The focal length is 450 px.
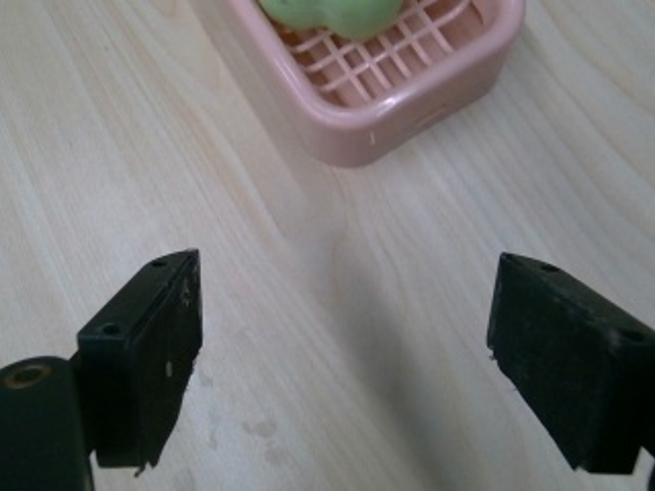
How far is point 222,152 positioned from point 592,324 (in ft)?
0.483

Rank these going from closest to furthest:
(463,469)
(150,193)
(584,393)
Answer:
(584,393)
(463,469)
(150,193)

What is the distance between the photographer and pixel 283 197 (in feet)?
0.577

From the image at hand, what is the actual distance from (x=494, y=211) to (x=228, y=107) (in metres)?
0.114

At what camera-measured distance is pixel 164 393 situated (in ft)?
0.247

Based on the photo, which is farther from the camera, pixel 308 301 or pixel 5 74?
pixel 5 74

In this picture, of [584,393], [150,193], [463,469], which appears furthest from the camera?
[150,193]

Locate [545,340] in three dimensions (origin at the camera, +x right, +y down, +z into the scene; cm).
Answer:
(3.9, 1.7, 8.2)

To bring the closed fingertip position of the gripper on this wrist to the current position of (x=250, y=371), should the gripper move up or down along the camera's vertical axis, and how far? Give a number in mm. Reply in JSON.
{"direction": "down", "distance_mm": 41}

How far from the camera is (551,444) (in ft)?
0.518

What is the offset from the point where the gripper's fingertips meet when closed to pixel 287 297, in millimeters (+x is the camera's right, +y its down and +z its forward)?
(-18, 14, 57)

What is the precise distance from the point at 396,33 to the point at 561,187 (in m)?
0.085

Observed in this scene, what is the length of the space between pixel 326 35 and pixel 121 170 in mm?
99

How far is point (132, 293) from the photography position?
0.075 meters

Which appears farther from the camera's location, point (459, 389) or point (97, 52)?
point (97, 52)

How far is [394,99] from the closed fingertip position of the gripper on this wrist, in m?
0.066

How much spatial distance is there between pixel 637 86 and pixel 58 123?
0.773 feet

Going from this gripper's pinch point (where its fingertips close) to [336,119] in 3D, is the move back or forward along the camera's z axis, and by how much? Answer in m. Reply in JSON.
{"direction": "forward", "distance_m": 0.033}

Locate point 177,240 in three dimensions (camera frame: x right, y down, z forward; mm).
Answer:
(-61, -2, 176)

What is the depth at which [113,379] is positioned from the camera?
64 mm

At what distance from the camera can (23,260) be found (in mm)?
177

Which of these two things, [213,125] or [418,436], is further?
[213,125]

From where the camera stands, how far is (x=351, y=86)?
0.165 m

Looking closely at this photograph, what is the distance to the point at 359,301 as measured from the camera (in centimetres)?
16.8

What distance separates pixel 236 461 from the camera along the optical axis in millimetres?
162

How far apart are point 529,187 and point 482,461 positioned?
101mm

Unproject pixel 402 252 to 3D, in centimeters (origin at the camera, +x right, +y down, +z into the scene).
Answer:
(2.8, 0.3, 17.0)
